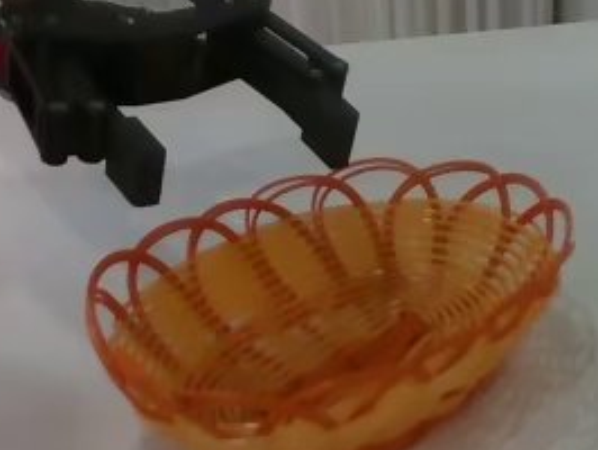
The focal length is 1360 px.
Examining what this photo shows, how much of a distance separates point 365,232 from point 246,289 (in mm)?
49

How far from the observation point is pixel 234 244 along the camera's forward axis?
48.4cm

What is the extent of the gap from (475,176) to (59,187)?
0.192 metres

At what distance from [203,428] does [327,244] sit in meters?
0.121

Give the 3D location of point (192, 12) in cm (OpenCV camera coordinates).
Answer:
(-3.5, -7.1, 46.8)

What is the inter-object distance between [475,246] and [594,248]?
0.092m

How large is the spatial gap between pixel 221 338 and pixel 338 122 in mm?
85

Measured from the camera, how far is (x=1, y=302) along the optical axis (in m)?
0.540

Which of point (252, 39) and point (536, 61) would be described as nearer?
point (252, 39)

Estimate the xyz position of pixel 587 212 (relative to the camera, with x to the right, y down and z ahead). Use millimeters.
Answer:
(124, -6, 580)

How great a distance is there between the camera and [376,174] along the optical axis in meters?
0.633

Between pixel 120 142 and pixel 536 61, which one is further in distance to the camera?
pixel 536 61

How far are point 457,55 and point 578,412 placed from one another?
0.409 meters

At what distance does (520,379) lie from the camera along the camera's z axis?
45.5 cm

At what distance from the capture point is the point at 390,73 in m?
0.783

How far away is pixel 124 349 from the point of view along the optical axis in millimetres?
430

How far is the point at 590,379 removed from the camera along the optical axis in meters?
0.451

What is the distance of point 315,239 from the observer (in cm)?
49.1

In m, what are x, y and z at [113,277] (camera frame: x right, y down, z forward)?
(-0.073, 0.021, 0.549)

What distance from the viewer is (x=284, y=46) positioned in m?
0.475
